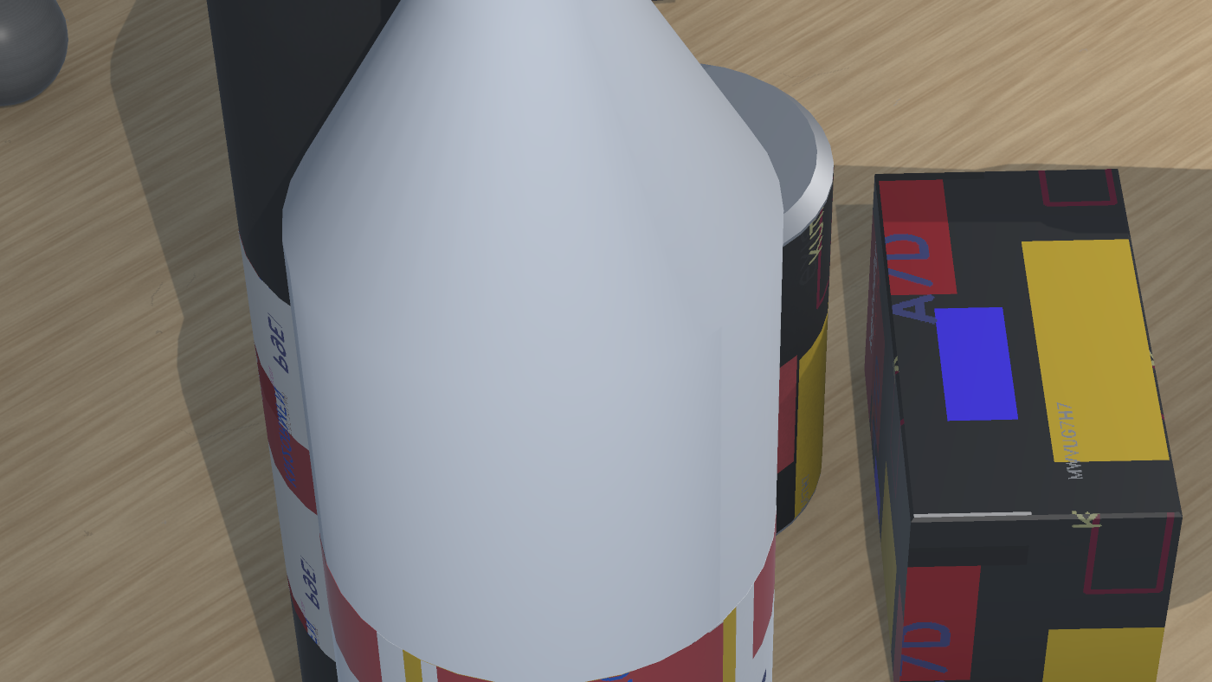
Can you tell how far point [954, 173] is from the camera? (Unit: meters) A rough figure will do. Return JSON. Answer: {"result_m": 0.80}
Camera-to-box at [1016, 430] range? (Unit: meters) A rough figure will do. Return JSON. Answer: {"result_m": 0.73}
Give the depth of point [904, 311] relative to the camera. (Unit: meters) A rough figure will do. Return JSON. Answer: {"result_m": 0.76}
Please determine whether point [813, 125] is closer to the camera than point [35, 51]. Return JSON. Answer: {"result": true}
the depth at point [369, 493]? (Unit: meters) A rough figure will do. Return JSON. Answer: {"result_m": 0.56}
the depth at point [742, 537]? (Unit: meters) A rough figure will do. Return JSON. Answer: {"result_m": 0.58}
